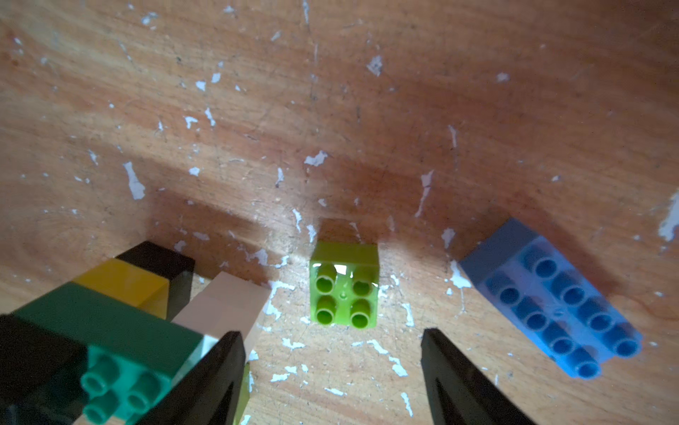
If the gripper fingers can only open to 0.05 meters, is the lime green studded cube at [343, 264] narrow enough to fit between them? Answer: Yes
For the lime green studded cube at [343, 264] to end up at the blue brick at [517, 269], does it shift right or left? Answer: right
